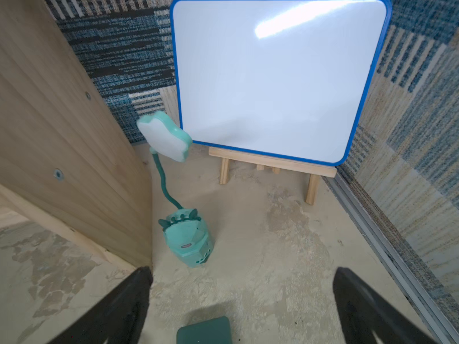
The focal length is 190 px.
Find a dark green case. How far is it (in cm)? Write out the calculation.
Pixel: (205, 330)
Edges: (178, 330), (230, 330)
Apparent span = 230 - 178 = 52 px
Real span ≈ 6.9 cm
Distance from the camera = focal length × real span / apparent span = 190 × 6.9 / 52 = 25.2 cm
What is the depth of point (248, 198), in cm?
39.6
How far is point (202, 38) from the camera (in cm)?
29.5
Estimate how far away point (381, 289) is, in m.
0.294
